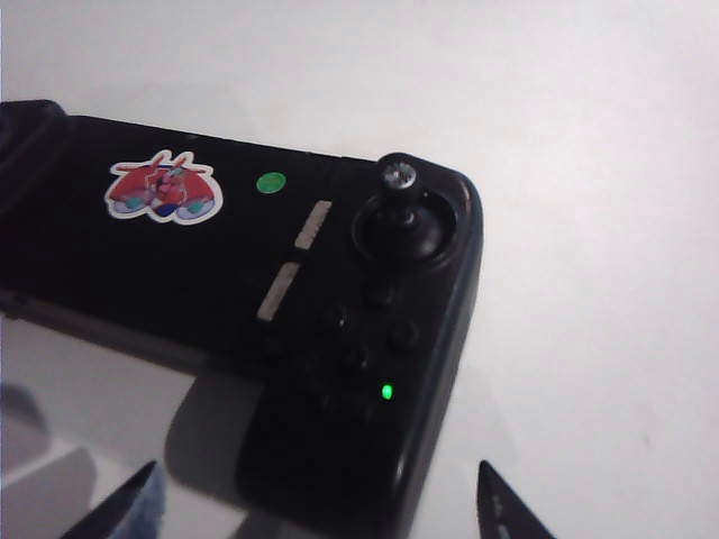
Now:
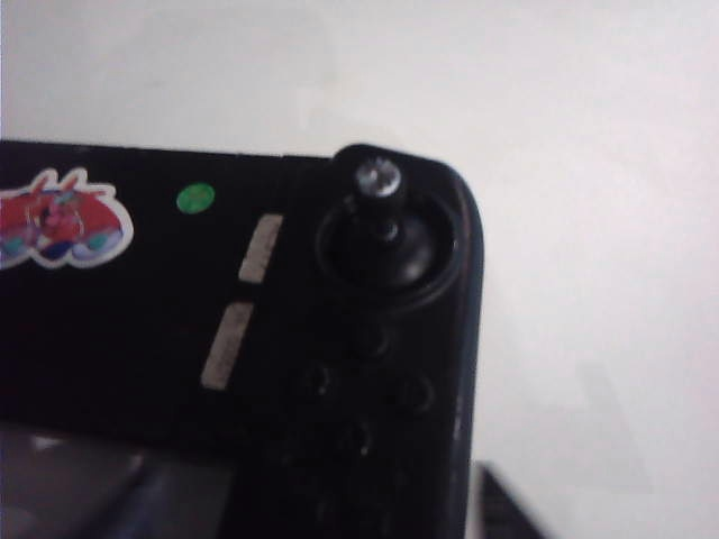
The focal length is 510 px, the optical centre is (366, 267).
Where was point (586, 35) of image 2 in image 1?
[464, 56]
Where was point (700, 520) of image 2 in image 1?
[587, 368]
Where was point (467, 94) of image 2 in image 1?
[382, 113]
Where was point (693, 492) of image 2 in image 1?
[580, 351]
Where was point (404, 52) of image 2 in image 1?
[328, 89]
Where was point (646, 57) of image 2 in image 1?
[510, 65]
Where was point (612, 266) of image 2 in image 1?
[505, 216]
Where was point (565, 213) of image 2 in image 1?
hidden
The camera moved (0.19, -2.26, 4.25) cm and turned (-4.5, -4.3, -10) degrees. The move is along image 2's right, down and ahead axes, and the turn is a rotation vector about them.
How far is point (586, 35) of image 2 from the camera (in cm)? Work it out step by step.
Same point in image 1: (464, 56)
Lens distortion: small
Corrected for the turn = (464, 56) rotated by (4.5, 4.3, 10) degrees = (550, 28)
Parallax in x = 550 − 586 = -36 px
Pixels from centre = 550 − 366 = 184 px
Depth = (focal length × move right − pixels from centre × move ahead) / parallax = (510 × 0.19 − 184 × 4.25) / (-36) = (96.9 − 782) / (-36) = -685.1 / (-36) = 19.0 cm
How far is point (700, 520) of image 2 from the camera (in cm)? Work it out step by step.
Same point in image 1: (587, 368)
Lens distortion: small
Corrected for the turn = (587, 368) rotated by (4.5, 4.3, 10) degrees = (612, 371)
Parallax in y = 371 − 520 = -149 px
Pixels from centre = 371 − 267 = 104 px
Depth = (focal length × move down − pixels from centre × move ahead) / parallax = (510 × (-2.26) − 104 × 4.25) / (-149) = (-1152.6 − 442) / (-149) = -1594.6 / (-149) = 10.7 cm
